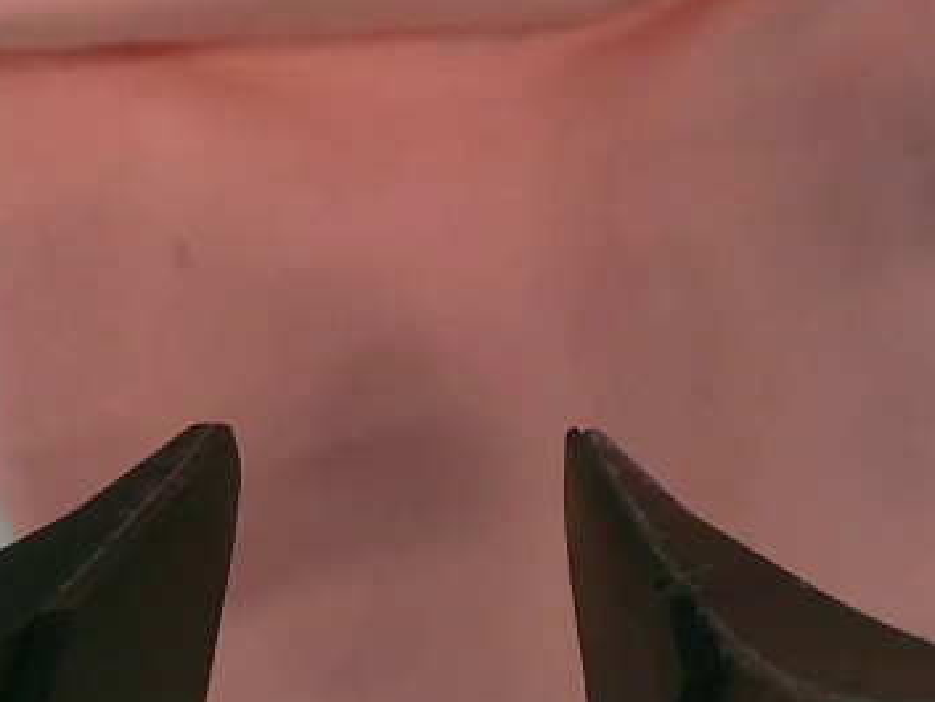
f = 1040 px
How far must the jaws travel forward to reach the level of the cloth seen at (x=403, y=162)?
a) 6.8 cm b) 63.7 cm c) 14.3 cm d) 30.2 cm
a
